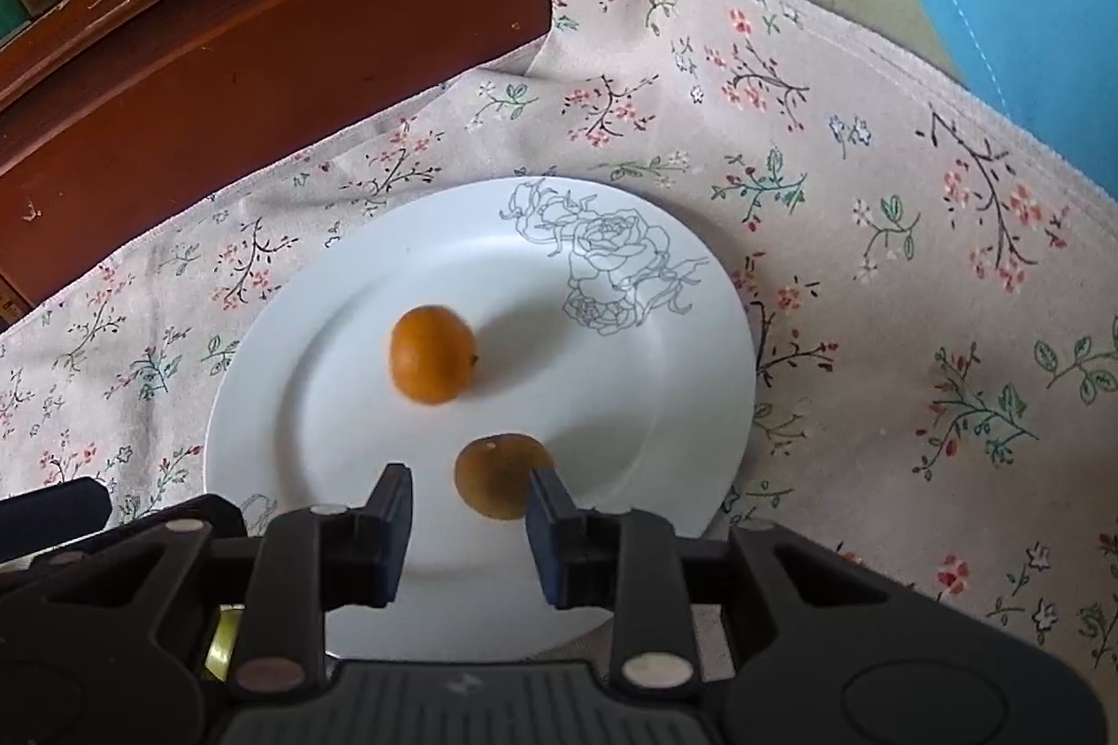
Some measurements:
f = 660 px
Operator: Would a person carrying the white plate located at column 616, row 351 over to the orange fruit located at column 434, row 348 have to move it toward the right or the left side of the photo?
Robot: Left
Operator: Is a gripper opening of 2 inches wide enough to fit around the orange fruit located at column 434, row 348?
Robot: Yes
